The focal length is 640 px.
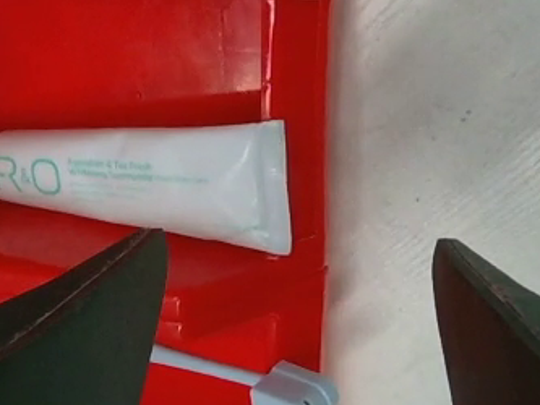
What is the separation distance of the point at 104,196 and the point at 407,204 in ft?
0.411

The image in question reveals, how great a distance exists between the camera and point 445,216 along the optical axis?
0.874ft

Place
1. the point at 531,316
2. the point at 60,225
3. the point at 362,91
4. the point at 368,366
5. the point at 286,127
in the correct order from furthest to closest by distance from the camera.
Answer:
the point at 368,366 → the point at 60,225 → the point at 362,91 → the point at 286,127 → the point at 531,316

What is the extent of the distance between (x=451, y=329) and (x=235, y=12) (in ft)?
0.570

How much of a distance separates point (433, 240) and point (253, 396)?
99 millimetres

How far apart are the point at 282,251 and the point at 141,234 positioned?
0.340 feet

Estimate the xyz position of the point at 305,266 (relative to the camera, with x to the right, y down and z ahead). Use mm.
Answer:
(14, 25, 252)

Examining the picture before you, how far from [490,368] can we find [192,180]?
16.0 cm

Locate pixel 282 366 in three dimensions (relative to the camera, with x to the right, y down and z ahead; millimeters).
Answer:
(6, 66, 261)

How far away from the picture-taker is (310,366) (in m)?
0.273

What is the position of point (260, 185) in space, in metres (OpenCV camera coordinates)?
(-0.003, -0.006, 0.232)

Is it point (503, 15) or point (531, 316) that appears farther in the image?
point (503, 15)

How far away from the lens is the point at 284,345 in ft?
0.866

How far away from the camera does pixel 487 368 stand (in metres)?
0.100

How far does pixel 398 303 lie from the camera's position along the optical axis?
288 millimetres

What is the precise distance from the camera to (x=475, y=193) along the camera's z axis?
0.259m

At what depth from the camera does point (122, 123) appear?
29.0 centimetres

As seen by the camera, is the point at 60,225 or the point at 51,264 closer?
the point at 51,264

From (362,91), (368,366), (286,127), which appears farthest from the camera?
(368,366)

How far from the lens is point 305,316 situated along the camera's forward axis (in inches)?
10.28

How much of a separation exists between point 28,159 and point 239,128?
97 millimetres

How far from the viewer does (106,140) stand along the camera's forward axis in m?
0.258
